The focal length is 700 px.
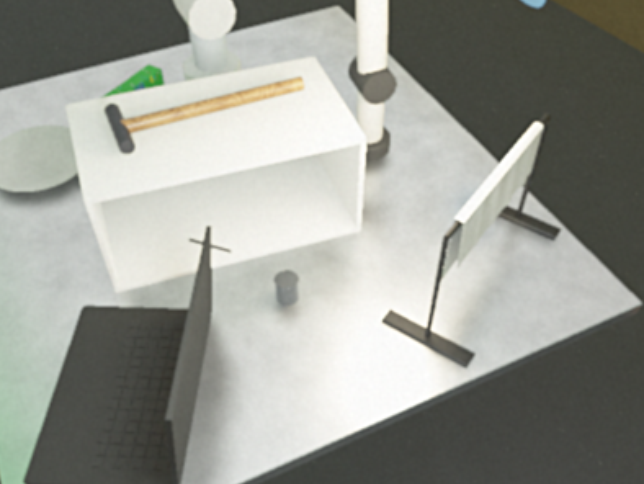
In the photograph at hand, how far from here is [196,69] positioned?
162.9cm

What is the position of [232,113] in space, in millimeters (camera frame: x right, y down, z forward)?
(-152, -217, 1211)

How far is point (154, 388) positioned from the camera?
106.0cm

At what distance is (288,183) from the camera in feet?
4.58

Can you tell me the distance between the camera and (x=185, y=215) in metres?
1.33

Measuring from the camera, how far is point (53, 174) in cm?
142.2

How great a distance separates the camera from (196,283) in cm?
95.1

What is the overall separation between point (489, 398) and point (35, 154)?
4.588 feet

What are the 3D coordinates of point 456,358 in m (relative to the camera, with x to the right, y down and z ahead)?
(0.213, 0.185, 1.099)

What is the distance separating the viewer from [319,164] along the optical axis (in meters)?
1.44

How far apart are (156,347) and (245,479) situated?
0.888 feet

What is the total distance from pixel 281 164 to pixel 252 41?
0.49 m

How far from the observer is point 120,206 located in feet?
4.43

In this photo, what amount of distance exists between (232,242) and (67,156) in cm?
44.1
